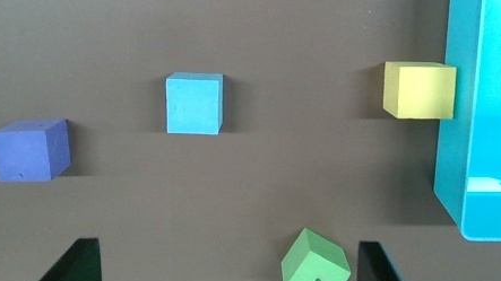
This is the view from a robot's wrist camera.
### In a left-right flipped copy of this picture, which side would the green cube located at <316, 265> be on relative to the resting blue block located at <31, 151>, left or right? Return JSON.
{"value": "left"}

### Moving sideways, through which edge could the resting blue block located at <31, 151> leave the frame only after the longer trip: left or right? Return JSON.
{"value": "right"}

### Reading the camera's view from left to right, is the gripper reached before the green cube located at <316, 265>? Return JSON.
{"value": "yes"}

